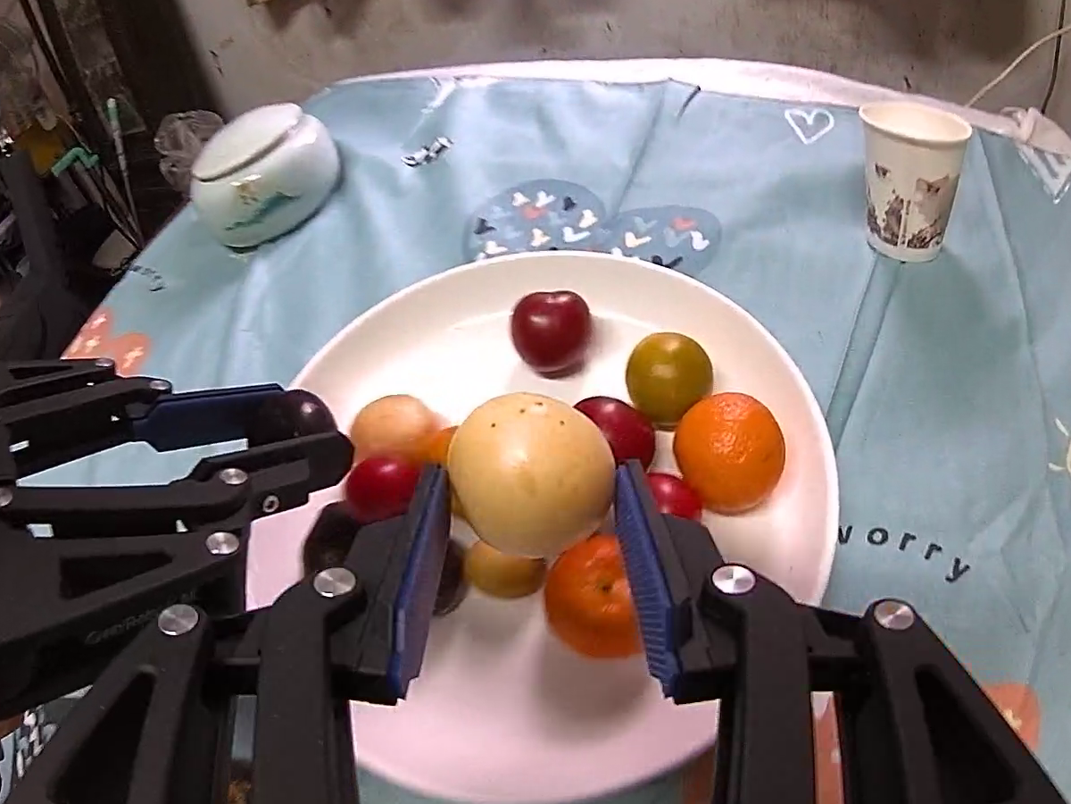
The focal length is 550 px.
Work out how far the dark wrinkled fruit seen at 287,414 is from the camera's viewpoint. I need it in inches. 6.5
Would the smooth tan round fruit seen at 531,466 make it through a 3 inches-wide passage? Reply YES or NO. YES
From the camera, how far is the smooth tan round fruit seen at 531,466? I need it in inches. 4.5
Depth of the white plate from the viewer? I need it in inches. 6.7
